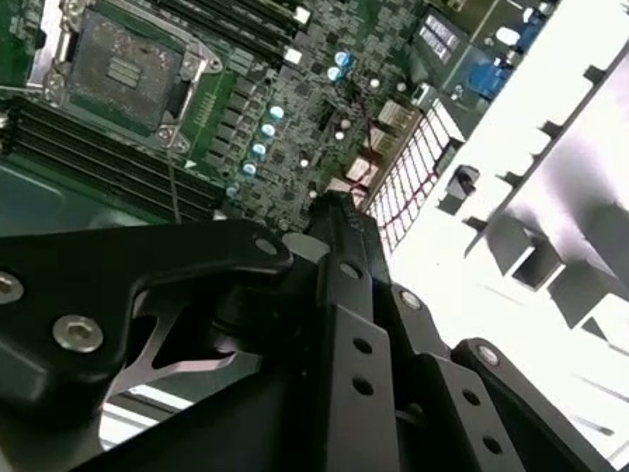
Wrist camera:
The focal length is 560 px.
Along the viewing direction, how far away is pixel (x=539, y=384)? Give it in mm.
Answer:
Its depth is about 473 mm.
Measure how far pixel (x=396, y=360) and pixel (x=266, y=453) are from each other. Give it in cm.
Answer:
4.3 cm or so.
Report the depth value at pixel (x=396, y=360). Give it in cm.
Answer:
The camera is 11.0 cm from pixel (x=396, y=360).
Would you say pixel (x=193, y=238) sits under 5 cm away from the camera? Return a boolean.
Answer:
False
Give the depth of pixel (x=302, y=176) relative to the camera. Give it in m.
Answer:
Its depth is about 0.366 m.
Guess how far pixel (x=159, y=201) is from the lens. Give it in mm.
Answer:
374 mm, roughly.
